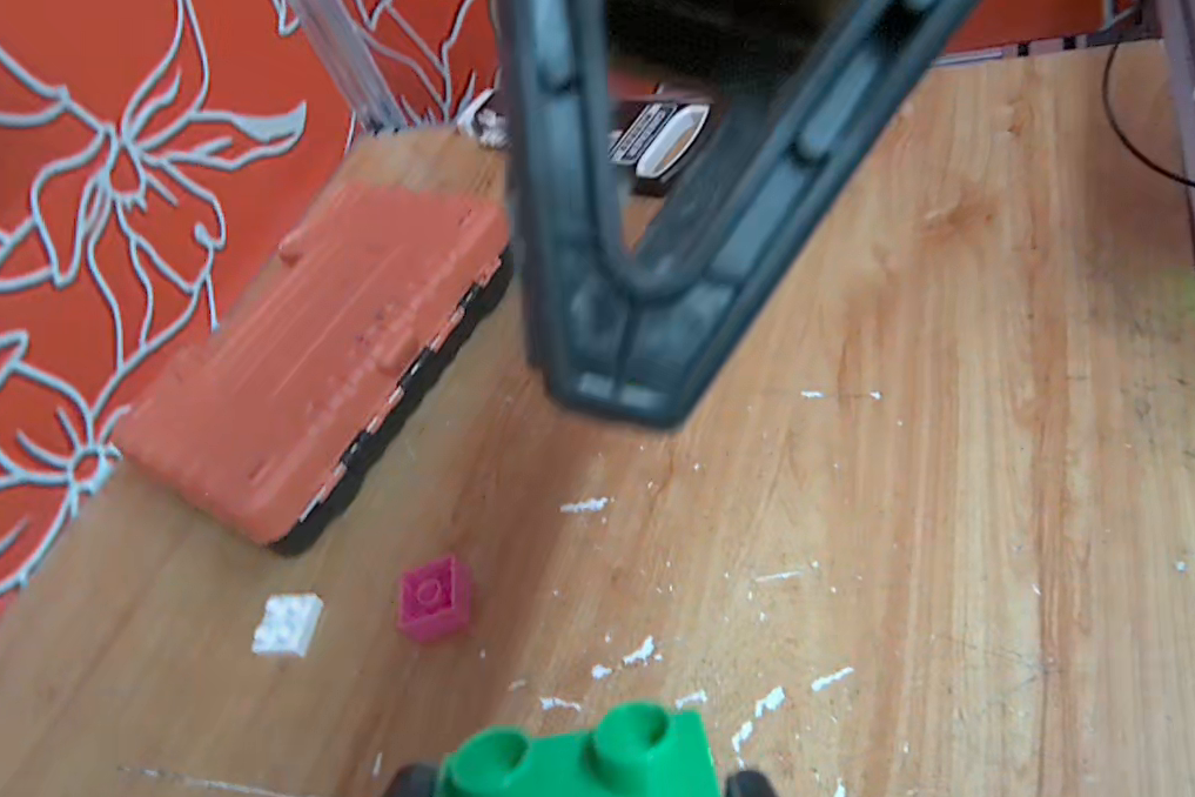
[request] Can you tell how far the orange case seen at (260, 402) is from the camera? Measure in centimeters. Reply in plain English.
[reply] Seen from the camera, the orange case seen at (260, 402) lies at a depth of 51.2 cm.
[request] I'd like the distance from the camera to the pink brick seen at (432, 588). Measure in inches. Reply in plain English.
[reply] The range from the camera to the pink brick seen at (432, 588) is 16.7 in.
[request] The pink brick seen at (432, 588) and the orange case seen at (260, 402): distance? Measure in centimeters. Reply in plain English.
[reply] The estimated distance from the orange case seen at (260, 402) to the pink brick seen at (432, 588) is 17.9 cm.
